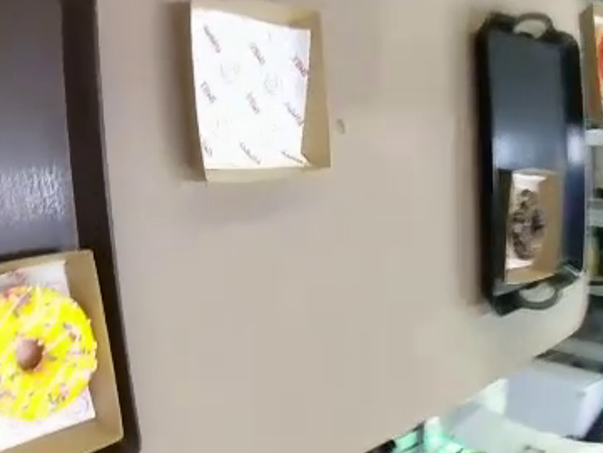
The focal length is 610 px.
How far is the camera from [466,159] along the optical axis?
2.347ft

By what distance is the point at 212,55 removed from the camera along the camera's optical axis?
48.0cm

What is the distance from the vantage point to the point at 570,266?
899 millimetres

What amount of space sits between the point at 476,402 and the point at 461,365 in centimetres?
32.1

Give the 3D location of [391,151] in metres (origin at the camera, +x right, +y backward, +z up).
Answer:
(0.095, -0.628, 0.079)

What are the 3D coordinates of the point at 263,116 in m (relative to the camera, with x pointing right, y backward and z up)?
(-0.033, -0.518, 0.096)

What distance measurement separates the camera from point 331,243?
581 millimetres

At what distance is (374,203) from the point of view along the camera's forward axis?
2.026 feet

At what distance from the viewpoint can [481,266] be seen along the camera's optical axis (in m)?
0.76

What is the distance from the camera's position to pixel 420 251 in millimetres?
670

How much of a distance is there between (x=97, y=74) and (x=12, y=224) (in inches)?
4.67

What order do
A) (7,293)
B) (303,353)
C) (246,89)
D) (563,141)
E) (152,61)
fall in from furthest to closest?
(563,141)
(303,353)
(246,89)
(152,61)
(7,293)

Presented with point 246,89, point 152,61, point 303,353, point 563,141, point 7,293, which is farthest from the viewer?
point 563,141

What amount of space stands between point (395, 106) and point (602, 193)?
2174mm

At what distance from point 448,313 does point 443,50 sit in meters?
0.31

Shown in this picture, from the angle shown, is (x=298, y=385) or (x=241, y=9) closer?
(x=241, y=9)

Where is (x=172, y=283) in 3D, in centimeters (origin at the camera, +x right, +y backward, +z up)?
(-10.3, -47.5, -4.5)

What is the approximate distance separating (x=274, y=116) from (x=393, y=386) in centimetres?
33.3

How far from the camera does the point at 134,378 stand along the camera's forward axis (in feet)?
1.50

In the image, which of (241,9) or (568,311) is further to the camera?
(568,311)

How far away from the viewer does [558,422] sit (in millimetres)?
2134

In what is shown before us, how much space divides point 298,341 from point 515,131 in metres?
0.43
